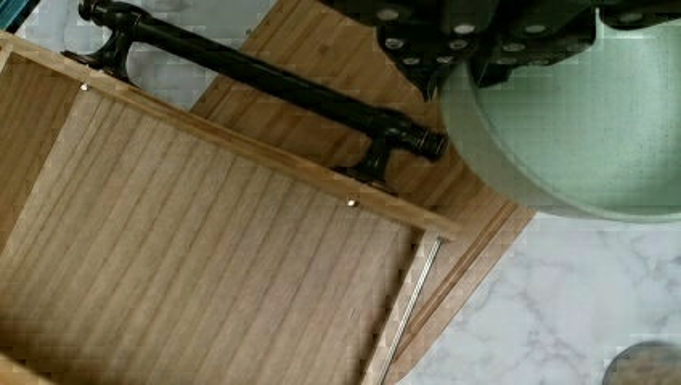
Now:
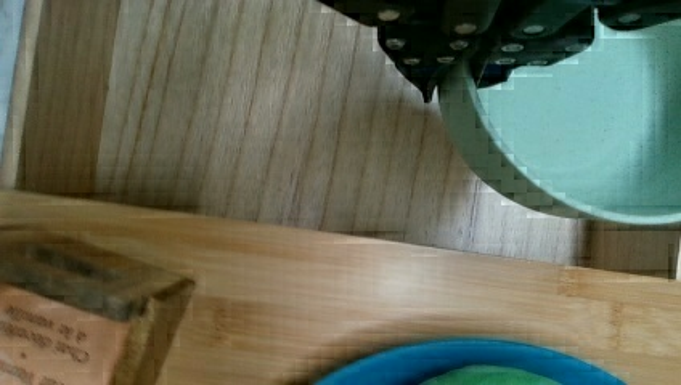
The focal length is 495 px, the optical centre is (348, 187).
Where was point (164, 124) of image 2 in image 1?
[50, 244]
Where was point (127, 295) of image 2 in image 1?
out of view
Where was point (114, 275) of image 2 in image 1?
out of view
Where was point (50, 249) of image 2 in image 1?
out of view
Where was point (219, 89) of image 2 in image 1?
[94, 230]
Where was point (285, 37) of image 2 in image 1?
[152, 205]
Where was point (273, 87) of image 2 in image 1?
[132, 240]
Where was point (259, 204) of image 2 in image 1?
[92, 324]
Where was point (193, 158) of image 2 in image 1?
[60, 275]
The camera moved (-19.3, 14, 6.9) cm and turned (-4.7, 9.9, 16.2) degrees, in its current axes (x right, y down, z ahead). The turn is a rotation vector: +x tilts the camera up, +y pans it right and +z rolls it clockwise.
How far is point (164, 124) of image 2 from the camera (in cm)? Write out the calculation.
Match in image 1: (50, 244)
Lens distortion: small
With the camera's turn undone = (50, 244) rotated by (4.7, -9.9, -16.2) degrees = (-48, 311)
Disparity in x = -48 - 164 = -212 px
Pixels from centre = -48 - 348 = -396 px
Depth = (focal length · move right - pixels from centre · move ahead) / disparity = (495 · (-19.3) - (-396) · 6.9) / (-212) = (-9553.5 - (-2732.4)) / (-212) = -6821.1 / (-212) = 32.2 cm
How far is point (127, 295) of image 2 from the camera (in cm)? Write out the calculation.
Match in image 1: out of view, so can't triangulate
Depth ≈ 17.1 cm
